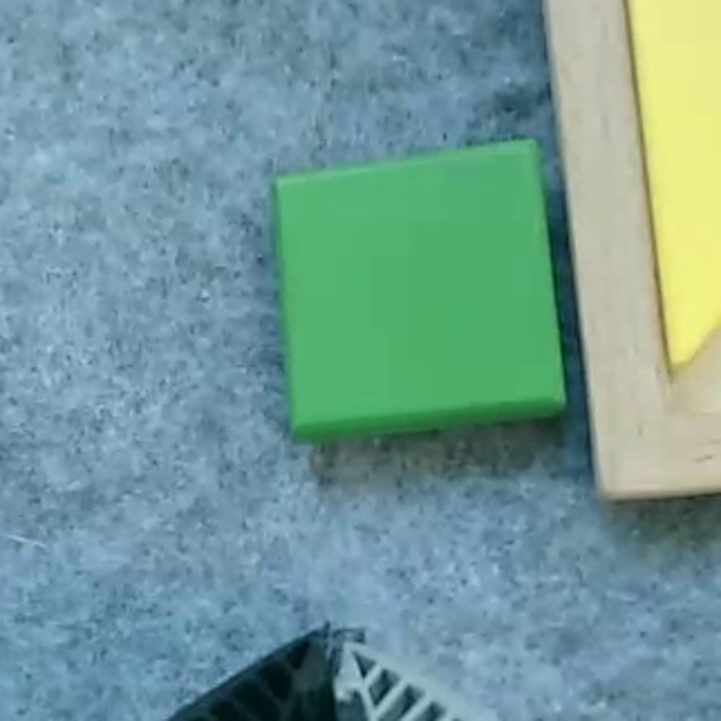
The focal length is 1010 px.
Estimate the green square's real width, not how big it looks in the image. No need to be exact. 3 centimeters
From the camera, how far is the green square? No need to be exact. 12 centimeters
